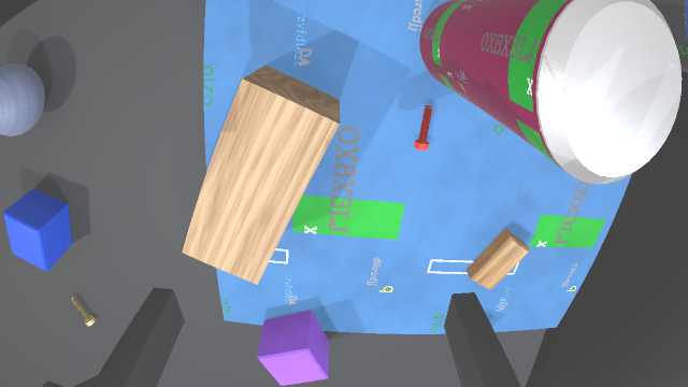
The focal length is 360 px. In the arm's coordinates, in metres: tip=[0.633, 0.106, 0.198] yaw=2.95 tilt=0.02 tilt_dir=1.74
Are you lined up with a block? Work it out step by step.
Block: pixel (259, 171)
Going straight down, the gripper lands at: (323, 164)
Error right in the image: about -0.028 m
Error up in the image: about 0.018 m
Image right, in the arm's axes = (cos(yaw), sin(yaw)) = (cos(2.95), sin(2.95)) = (-0.982, 0.190)
Image up, in the arm's axes = (-sin(yaw), cos(yaw)) = (-0.190, -0.982)
Move = error right * image right + error up * image up = -0.028 * (-0.982, 0.190) + 0.018 * (-0.190, -0.982) = (0.024, -0.023) m
New position = tip + move = (0.633, 0.106) + (0.024, -0.023) = (0.657, 0.083) m
Distance to move = sqrt(0.024^2 + (-0.023)^2) = 0.033 m
Lined up (within 0.02 m)? 0.033 >= 0.02, so no
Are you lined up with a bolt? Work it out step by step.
Bolt: pixel (424, 129)
Going straight down, the gripper lands at: (323, 164)
Error right in the image: about 0.059 m
Error up in the image: about 0.025 m
Image right, in the arm's axes = (cos(yaw), sin(yaw)) = (cos(2.95), sin(2.95)) = (-0.982, 0.190)
Image up, in the arm's axes = (-sin(yaw), cos(yaw)) = (-0.190, -0.982)
Move = error right * image right + error up * image up = 0.059 * (-0.982, 0.190) + 0.025 * (-0.190, -0.982) = (-0.063, -0.013) m
New position = tip + move = (0.633, 0.106) + (-0.063, -0.013) = (0.570, 0.093) m
Distance to move = sqrt((-0.063)^2 + (-0.013)^2) = 0.064 m
Lined up (within 0.02 m)? 0.064 >= 0.02, so no
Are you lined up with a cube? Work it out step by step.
Cube: pixel (39, 229)
Going straight down, the gripper lands at: (323, 164)
Error right in the image: about -0.209 m
Error up in the image: about -0.027 m
Image right, in the arm's axes = (cos(yaw), sin(yaw)) = (cos(2.95), sin(2.95)) = (-0.982, 0.190)
Image up, in the arm's axes = (-sin(yaw), cos(yaw)) = (-0.190, -0.982)
Move = error right * image right + error up * image up = -0.209 * (-0.982, 0.190) + (-0.027) * (-0.190, -0.982) = (0.210, -0.013) m
New position = tip + move = (0.633, 0.106) + (0.210, -0.013) = (0.843, 0.093) m
Distance to move = sqrt(0.210^2 + (-0.013)^2) = 0.210 m
Lined up (within 0.02 m)? 0.210 >= 0.02, so no
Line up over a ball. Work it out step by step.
Ball: pixel (19, 99)
Going straight down, the gripper lands at: (323, 164)
Error right in the image: about -0.191 m
Error up in the image: about 0.066 m
Image right, in the arm's axes = (cos(yaw), sin(yaw)) = (cos(2.95), sin(2.95)) = (-0.982, 0.190)
Image up, in the arm's axes = (-sin(yaw), cos(yaw)) = (-0.190, -0.982)
Move = error right * image right + error up * image up = -0.191 * (-0.982, 0.190) + 0.066 * (-0.190, -0.982) = (0.175, -0.101) m
New position = tip + move = (0.633, 0.106) + (0.175, -0.101) = (0.808, 0.005) m
Distance to move = sqrt(0.175^2 + (-0.101)^2) = 0.202 m
Lined up before moving (within 0.02 m)? 0.202 >= 0.02, so no
